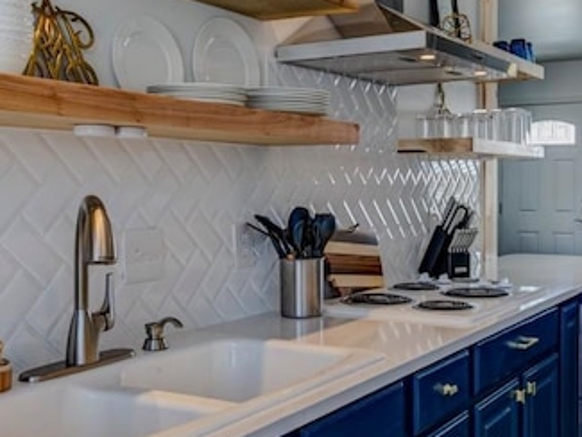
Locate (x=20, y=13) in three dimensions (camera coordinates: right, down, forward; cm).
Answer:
(-45, -34, 135)

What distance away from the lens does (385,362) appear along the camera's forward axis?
1.71 metres

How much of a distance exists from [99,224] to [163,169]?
0.39 meters

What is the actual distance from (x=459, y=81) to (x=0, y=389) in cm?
231

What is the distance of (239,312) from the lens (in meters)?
2.27

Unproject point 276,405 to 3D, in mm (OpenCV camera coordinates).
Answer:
(-24, 320, 1363)

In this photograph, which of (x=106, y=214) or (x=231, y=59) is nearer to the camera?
(x=106, y=214)

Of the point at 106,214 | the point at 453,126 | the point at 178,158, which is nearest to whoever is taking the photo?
the point at 106,214

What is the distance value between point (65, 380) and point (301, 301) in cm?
85

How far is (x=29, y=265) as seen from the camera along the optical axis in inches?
65.8

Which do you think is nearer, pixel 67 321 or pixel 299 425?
pixel 299 425

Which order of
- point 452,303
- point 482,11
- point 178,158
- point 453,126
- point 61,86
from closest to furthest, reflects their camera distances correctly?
point 61,86, point 178,158, point 452,303, point 453,126, point 482,11

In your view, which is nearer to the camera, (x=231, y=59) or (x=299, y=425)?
(x=299, y=425)

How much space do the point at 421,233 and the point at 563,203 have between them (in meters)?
4.87

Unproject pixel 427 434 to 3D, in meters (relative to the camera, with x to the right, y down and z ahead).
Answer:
(0.32, 0.51, 1.87)

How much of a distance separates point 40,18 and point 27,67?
0.18 meters

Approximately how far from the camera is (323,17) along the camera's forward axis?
2424 mm

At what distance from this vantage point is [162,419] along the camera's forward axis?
144 centimetres

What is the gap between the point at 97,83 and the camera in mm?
1782

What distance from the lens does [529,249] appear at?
791 cm

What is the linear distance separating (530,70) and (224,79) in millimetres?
1513

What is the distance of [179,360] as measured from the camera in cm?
185

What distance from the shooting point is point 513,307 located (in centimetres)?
243
